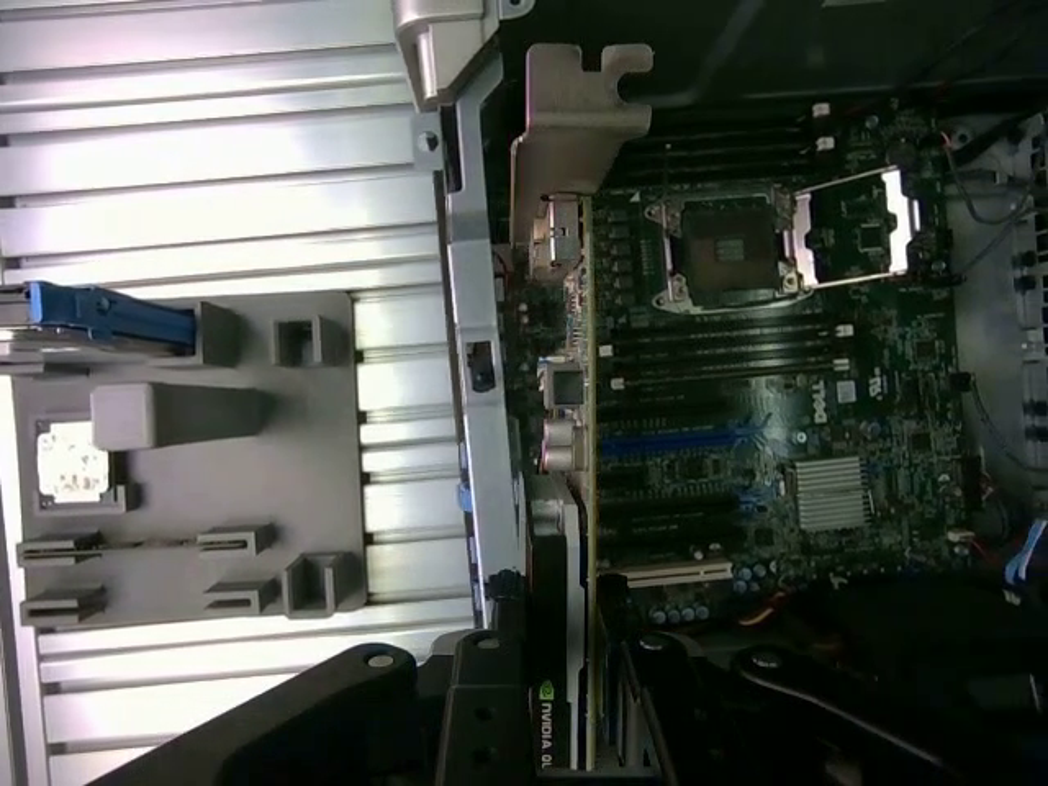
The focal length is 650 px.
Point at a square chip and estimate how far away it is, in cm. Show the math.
Position in the image: (729, 246)
Endpoints: (679, 251), (776, 245)
Apparent span = sqrt((776 - 679)^2 + (251 - 245)^2) = 97 px
Actual span ≈ 6.1 cm
Distance = focal length * actual span / apparent span = 650 * 6.1 / 97 = 40.9 cm
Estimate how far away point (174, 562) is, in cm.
41.2
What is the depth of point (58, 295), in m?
0.260
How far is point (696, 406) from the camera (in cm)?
40.4
